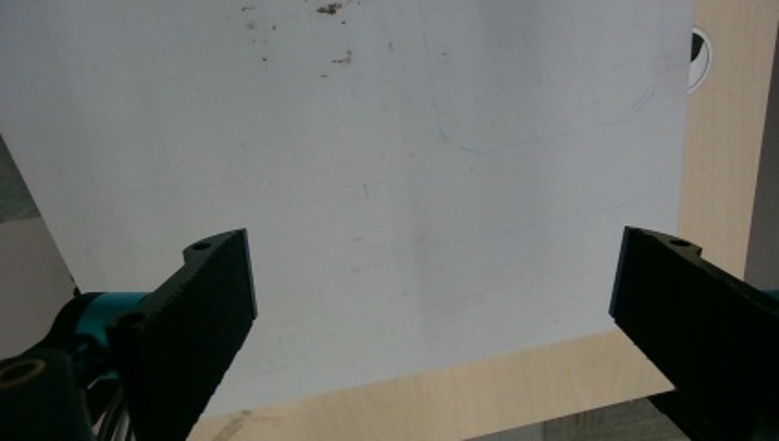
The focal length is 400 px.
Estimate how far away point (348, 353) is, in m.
0.36
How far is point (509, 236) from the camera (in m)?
0.34
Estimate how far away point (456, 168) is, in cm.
31.6
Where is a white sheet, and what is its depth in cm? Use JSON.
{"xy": [414, 184], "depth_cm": 31.6}
